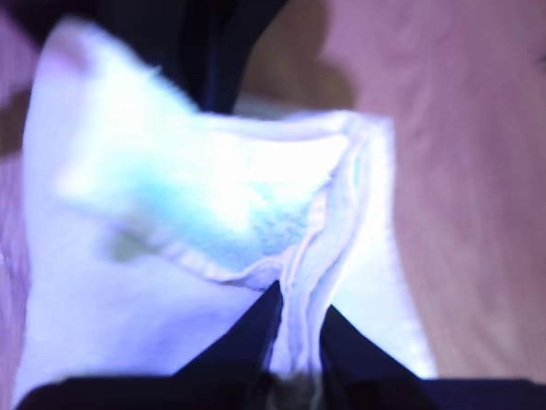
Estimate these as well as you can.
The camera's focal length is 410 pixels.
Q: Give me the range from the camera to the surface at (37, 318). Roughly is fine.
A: Depth: 4 inches.
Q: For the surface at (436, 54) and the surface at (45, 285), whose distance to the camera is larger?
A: The more distant is the surface at (436, 54).
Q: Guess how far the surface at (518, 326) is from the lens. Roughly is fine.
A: The camera is 8 inches from the surface at (518, 326).
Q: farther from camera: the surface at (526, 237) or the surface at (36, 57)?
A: I think the surface at (526, 237).
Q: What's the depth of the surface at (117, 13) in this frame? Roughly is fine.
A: It's roughly 4 inches from the lens.
